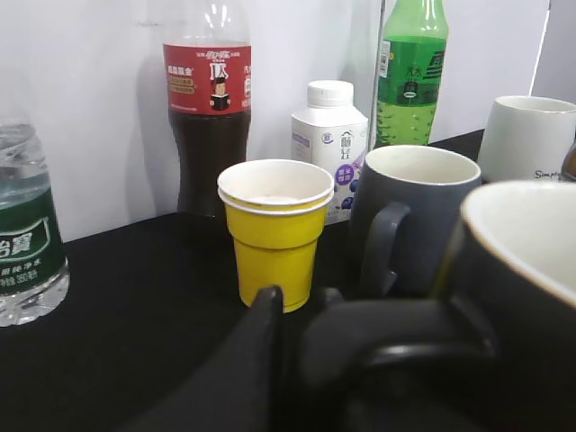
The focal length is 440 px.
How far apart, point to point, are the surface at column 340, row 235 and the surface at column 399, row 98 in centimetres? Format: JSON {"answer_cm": 15.2}
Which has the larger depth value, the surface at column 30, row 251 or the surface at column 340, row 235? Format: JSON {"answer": "surface at column 340, row 235"}
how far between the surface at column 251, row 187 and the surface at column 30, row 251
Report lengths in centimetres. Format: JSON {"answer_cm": 13.6}
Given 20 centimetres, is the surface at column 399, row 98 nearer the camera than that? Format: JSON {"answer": false}
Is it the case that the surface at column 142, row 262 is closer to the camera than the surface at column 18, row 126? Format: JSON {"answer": false}
